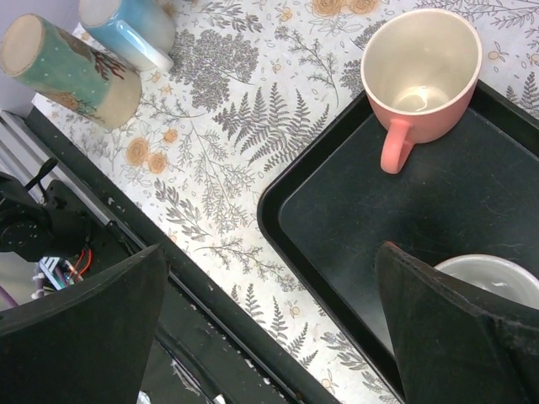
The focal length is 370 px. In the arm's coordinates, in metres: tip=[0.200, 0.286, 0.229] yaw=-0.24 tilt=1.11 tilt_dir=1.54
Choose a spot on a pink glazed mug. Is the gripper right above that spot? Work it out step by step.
Pink glazed mug: pixel (421, 62)
Spot straight below the gripper: (364, 265)
Error right in the picture ≈ 0.067 m
Error up in the picture ≈ 0.168 m
Picture right, in the arm's axes = (cos(yaw), sin(yaw)) = (cos(-0.24), sin(-0.24)) = (0.971, -0.238)
Picture up, in the arm's axes = (-sin(yaw), cos(yaw)) = (0.238, 0.971)
Move = error right · picture right + error up · picture up = 0.067 · (0.971, -0.238) + 0.168 · (0.238, 0.971) = (0.105, 0.147) m
Goal = tip + move = (0.200, 0.286) + (0.105, 0.147) = (0.305, 0.433) m
Length of the move = √(0.105² + 0.147²) = 0.181 m
Lined up (within 0.02 m)? 0.181 ≥ 0.02, so no
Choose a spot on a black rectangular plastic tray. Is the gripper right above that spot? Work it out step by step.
Black rectangular plastic tray: pixel (500, 193)
Spot straight below the gripper: (364, 265)
Error right in the picture ≈ 0.121 m
Error up in the picture ≈ 0.060 m
Picture right, in the arm's axes = (cos(yaw), sin(yaw)) = (cos(-0.24), sin(-0.24)) = (0.971, -0.238)
Picture up, in the arm's axes = (-sin(yaw), cos(yaw)) = (0.238, 0.971)
Move = error right · picture right + error up · picture up = 0.121 · (0.971, -0.238) + 0.060 · (0.238, 0.971) = (0.132, 0.029) m
Goal = tip + move = (0.200, 0.286) + (0.132, 0.029) = (0.332, 0.315) m
Length of the move = √(0.132² + 0.029²) = 0.135 m
Lined up (within 0.02 m)? 0.135 ≥ 0.02, so no
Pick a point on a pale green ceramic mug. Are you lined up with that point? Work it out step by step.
Pale green ceramic mug: pixel (46, 58)
Spot straight below the gripper: (364, 265)
Error right in the picture ≈ -0.299 m
Error up in the picture ≈ 0.221 m
Picture right, in the arm's axes = (cos(yaw), sin(yaw)) = (cos(-0.24), sin(-0.24)) = (0.971, -0.238)
Picture up, in the arm's axes = (-sin(yaw), cos(yaw)) = (0.238, 0.971)
Move = error right · picture right + error up · picture up = -0.299 · (0.971, -0.238) + 0.221 · (0.238, 0.971) = (-0.238, 0.286) m
Goal = tip + move = (0.200, 0.286) + (-0.238, 0.286) = (-0.038, 0.572) m
Length of the move = √((-0.238)² + 0.286²) = 0.372 m
Lined up (within 0.02 m)? 0.372 ≥ 0.02, so no
